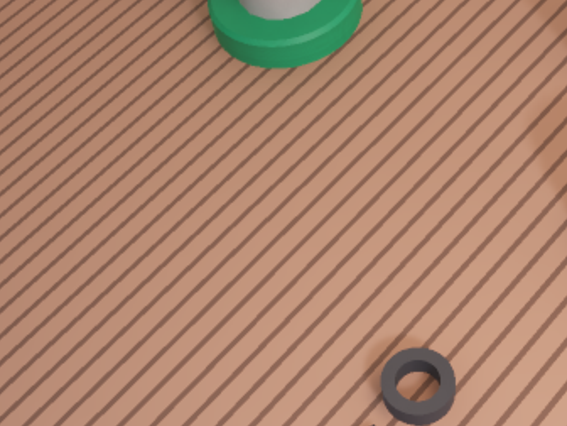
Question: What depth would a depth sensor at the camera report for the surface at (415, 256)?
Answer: Around 72.3 cm

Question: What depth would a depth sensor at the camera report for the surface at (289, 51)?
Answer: Around 84.2 cm

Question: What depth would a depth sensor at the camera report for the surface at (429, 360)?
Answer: Around 64.8 cm

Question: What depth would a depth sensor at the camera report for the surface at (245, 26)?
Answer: Around 85.3 cm

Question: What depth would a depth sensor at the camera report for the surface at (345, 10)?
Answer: Around 84.7 cm

